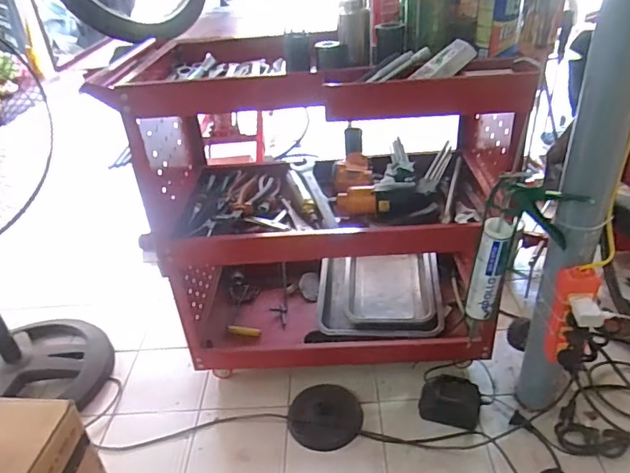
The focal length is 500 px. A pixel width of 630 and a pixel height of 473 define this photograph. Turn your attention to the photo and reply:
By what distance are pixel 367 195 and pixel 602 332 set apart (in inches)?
21.84

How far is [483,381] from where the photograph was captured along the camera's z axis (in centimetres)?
107.0

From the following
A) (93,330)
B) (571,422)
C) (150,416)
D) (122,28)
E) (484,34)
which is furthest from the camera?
(122,28)

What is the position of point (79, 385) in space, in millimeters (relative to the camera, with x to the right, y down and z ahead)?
(-542, 344, 1144)

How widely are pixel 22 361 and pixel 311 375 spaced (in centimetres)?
67.1

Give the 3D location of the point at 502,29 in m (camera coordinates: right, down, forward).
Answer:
(0.274, -0.302, 0.723)

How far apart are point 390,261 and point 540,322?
45.7 centimetres

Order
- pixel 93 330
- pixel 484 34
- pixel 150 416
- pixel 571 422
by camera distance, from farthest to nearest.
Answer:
pixel 93 330 → pixel 150 416 → pixel 571 422 → pixel 484 34

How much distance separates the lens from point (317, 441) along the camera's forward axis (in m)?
0.999

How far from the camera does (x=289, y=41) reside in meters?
0.748

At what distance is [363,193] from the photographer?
1018 millimetres

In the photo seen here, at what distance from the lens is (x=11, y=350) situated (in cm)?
115.7

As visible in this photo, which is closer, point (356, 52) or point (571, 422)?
point (356, 52)

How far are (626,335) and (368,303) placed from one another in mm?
580

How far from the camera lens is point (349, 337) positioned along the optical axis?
1.121 meters

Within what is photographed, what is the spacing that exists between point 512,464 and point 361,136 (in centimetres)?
74.7

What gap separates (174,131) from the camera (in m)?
1.039

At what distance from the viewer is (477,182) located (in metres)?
1.055

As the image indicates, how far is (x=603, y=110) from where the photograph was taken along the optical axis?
2.316 feet

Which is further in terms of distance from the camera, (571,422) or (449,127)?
(449,127)

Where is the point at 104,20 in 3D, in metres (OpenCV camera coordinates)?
(-0.599, -0.615, 1.414)

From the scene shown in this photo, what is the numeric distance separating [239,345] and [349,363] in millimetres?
263
